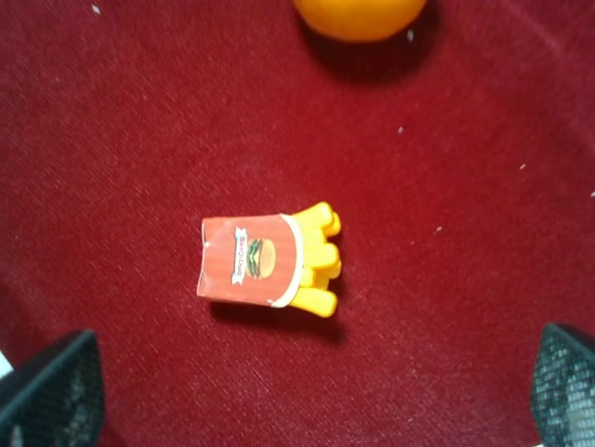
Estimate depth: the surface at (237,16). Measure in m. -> 0.307 m.
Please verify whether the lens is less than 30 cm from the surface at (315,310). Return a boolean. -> True
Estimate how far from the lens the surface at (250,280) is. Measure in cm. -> 25.3 cm.
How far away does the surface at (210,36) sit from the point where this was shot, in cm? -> 30.5 cm.
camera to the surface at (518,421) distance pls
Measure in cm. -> 26.5 cm.
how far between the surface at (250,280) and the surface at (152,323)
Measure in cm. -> 6.4 cm.
